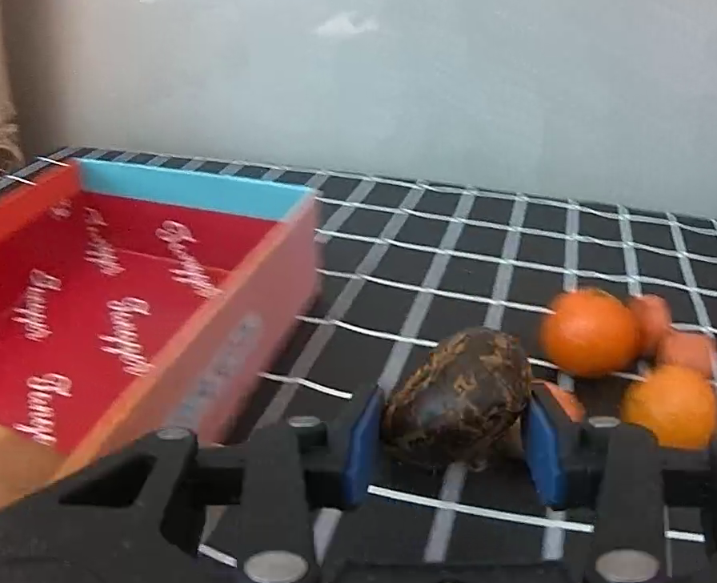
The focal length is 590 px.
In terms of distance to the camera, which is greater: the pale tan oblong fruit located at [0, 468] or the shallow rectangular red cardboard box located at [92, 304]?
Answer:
shallow rectangular red cardboard box
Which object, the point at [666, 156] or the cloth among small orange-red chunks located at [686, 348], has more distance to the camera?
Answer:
point at [666, 156]
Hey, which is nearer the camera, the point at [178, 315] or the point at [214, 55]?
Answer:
point at [178, 315]
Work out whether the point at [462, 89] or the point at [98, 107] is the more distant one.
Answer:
point at [98, 107]
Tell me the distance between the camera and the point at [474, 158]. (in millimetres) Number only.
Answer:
482
